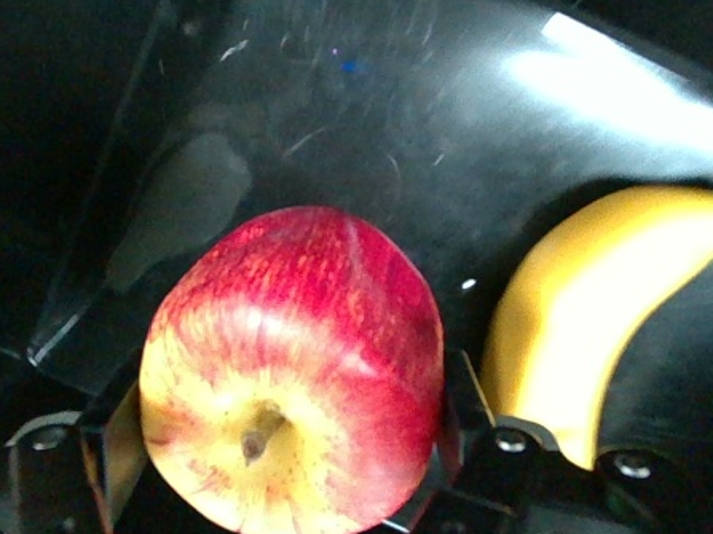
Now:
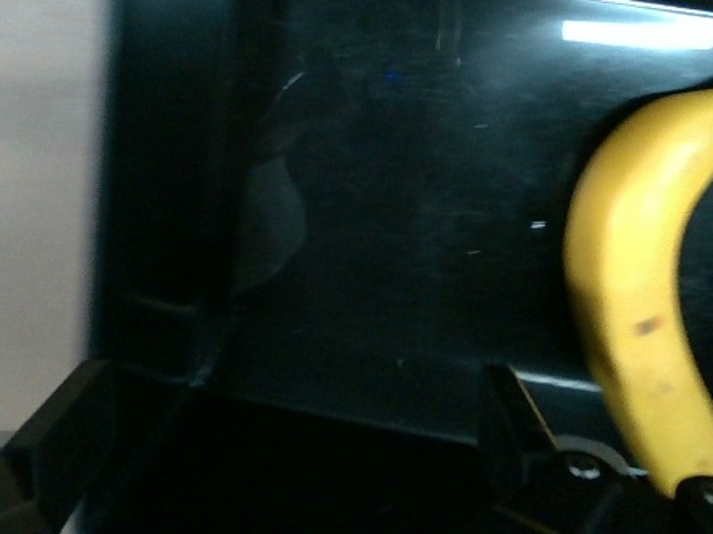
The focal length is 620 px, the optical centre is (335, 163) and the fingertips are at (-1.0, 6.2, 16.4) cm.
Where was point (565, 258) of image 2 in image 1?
[492, 331]
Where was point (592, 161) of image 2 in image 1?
[554, 234]
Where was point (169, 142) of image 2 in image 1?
[61, 76]
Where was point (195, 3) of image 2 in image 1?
out of view
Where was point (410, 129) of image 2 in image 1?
[359, 140]
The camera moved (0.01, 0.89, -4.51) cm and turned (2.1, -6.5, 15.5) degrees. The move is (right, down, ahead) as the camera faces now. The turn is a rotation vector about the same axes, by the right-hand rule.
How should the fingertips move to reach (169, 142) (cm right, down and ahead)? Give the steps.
Same point in image 1: (61, 76)
Lens distortion: small
Corrected for the turn = (61, 76) rotated by (-2.1, 6.5, -15.5) degrees = (132, 166)
Shift in x = 132 − 169 = -37 px
Pixels from centre = 132 − 335 = -203 px
Depth = (focal length × move right − pixels from centre × move ahead) / shift = (620 × 0.01 − (-203) × (-4.51)) / (-37) = (6.2 − 915.53) / (-37) = -909.33 / (-37) = 24.6 cm
Right of the camera = (x − centre x) × depth / focal length = (169 − 335) × 24.6 / 620 = -6.6 cm
Down from the camera = (y − centre y) × depth / focal length = (142 − 163) × 24.6 / 620 = -0.8 cm
Offset = (right, down, depth) − fingertips = (-6.6, -0.8, 24.6) − (-1.0, 6.2, 16.4) = (-5.6, -7.0, 8.2) cm
Is that point where the fingertips would close? no
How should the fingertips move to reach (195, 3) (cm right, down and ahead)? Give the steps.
Same point in image 1: out of view, so can't triangulate
Depth ≈ 24.3 cm
Right of the camera = (x − centre x) × depth / focal length = (195 − 335) × 24.3 / 620 = -5.5 cm
Down from the camera = (y − centre y) × depth / focal length = (3 − 163) × 24.3 / 620 = -6.3 cm
Offset = (right, down, depth) − fingertips = (-5.5, -6.3, 24.3) − (-1.0, 6.2, 16.4) = (-4.5, -12.5, 7.9) cm
Is that point where the fingertips would close? no
